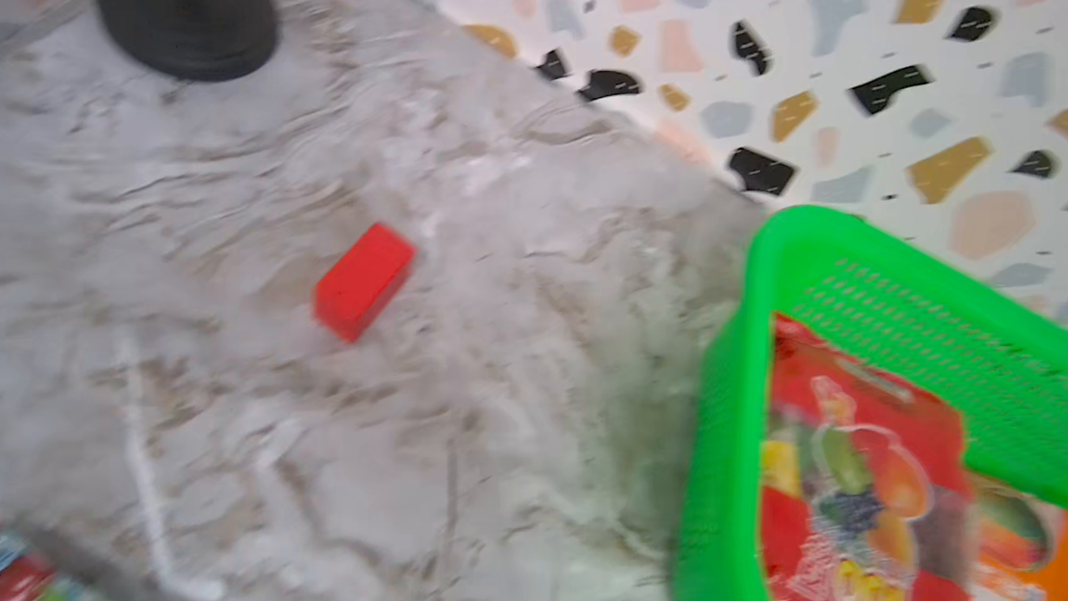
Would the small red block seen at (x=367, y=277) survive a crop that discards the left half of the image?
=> no
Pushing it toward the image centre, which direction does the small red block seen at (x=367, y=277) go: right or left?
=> right
